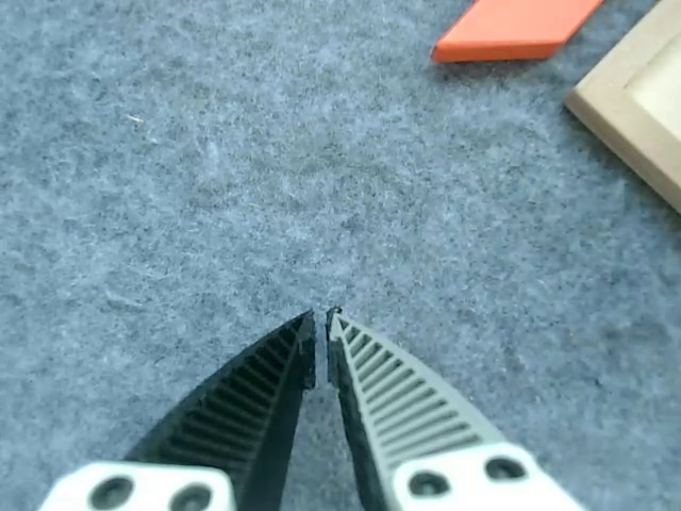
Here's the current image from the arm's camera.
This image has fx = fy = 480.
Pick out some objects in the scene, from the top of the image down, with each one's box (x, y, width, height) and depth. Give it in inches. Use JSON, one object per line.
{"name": "orange parallelogram block", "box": [432, 0, 171, 63], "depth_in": 5.0}
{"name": "wooden tray", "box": [566, 0, 115, 213], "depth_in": 5.0}

